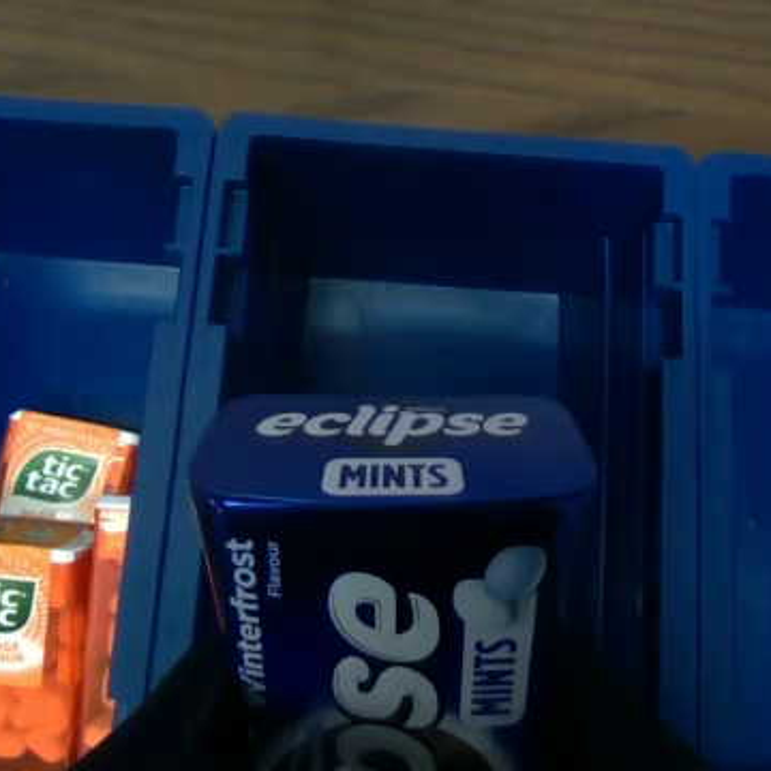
Stitching this image onto the right end of a panorama, would the orange boxes located at 24,579 sit nearer the stitch line than the far edge?

Yes.

Does the orange boxes located at 24,579 appear somewhere other than right of the photo's centre?

Yes.

